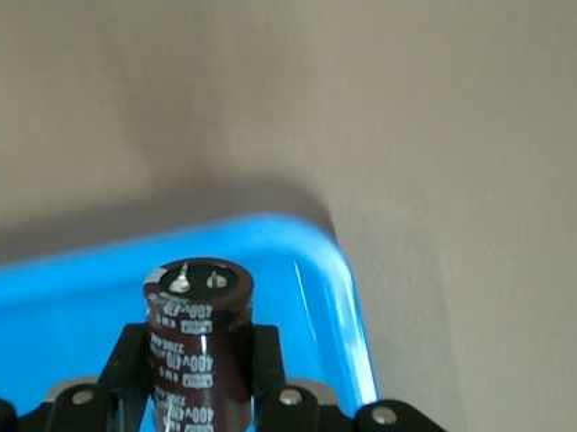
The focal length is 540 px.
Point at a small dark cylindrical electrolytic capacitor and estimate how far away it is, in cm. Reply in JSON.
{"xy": [196, 297], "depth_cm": 13.9}
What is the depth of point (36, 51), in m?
0.26
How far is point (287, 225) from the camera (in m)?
0.23
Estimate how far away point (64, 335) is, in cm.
28.3
